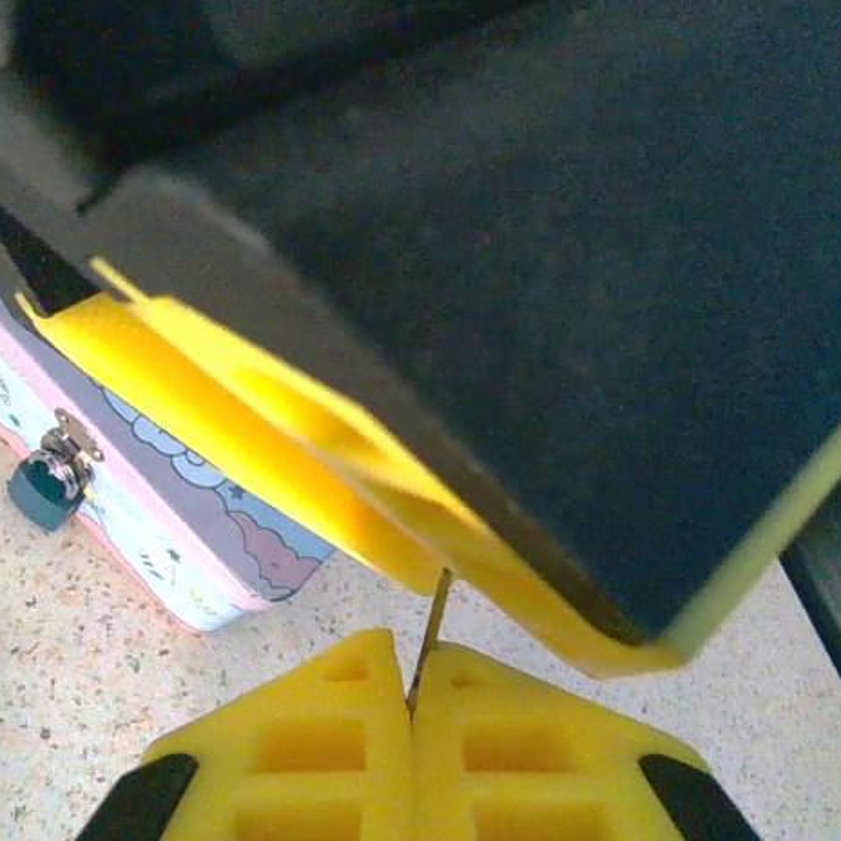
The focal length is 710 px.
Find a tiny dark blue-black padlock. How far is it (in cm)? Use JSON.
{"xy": [49, 483], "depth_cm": 25.5}
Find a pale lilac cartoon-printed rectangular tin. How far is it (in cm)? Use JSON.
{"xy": [211, 550], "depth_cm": 23.0}
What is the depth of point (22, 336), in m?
0.225
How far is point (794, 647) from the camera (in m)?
0.517
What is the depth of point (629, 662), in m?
0.047
